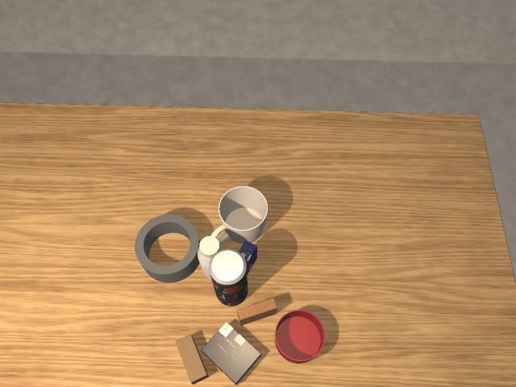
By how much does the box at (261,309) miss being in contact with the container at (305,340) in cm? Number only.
1.4
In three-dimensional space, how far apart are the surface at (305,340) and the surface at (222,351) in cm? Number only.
13.2
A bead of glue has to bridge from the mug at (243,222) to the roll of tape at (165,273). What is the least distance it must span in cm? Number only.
1.7
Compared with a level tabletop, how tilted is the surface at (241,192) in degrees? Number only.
88
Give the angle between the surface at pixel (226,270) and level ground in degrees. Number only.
0
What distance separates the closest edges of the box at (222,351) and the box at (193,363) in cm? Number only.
0.5
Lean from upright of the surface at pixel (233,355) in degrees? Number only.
90
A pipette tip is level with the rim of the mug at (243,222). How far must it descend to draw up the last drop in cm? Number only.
7.1
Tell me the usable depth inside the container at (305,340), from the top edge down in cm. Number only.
3.5
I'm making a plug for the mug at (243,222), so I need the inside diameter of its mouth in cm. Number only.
7.7
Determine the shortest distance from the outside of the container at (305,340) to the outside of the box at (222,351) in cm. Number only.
2.6
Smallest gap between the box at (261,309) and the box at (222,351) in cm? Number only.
1.3
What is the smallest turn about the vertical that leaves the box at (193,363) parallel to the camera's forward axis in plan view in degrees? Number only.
26
